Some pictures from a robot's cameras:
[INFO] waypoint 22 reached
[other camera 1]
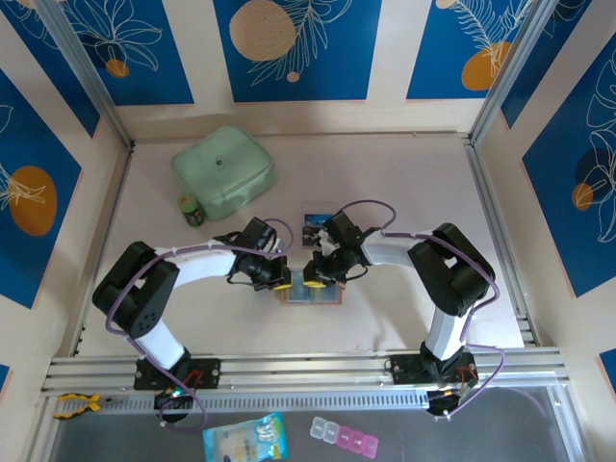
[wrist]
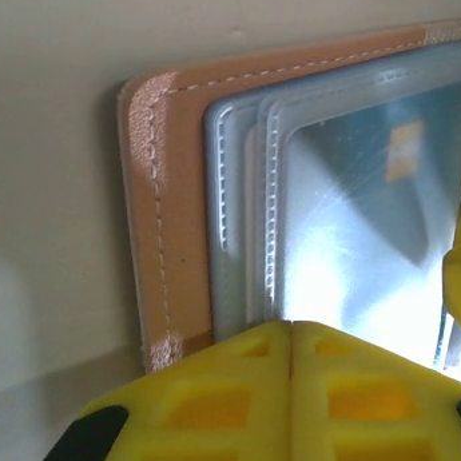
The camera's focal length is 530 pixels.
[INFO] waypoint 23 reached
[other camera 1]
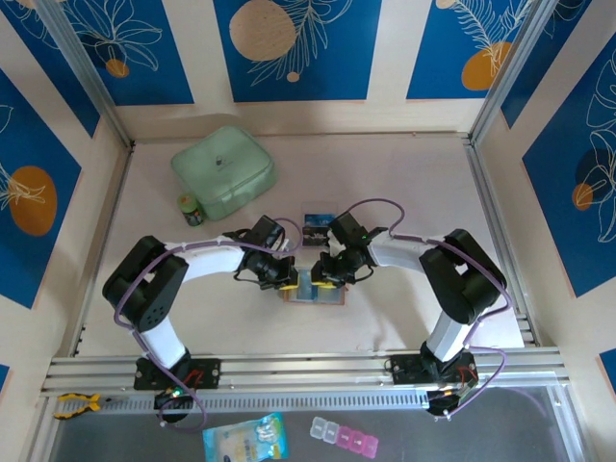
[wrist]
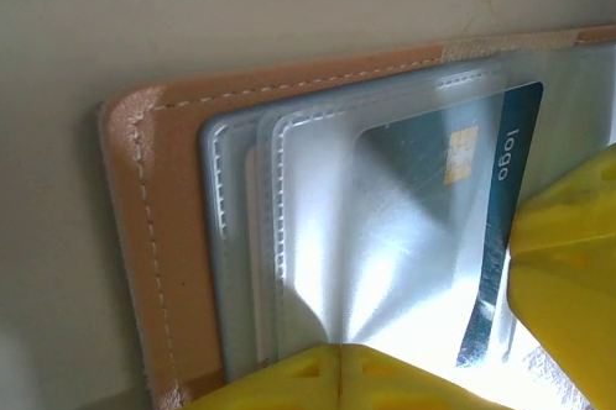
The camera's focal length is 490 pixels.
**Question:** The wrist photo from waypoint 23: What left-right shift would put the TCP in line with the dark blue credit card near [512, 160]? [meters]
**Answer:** 0.038 right

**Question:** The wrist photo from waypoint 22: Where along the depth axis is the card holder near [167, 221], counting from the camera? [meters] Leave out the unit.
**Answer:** 0.078

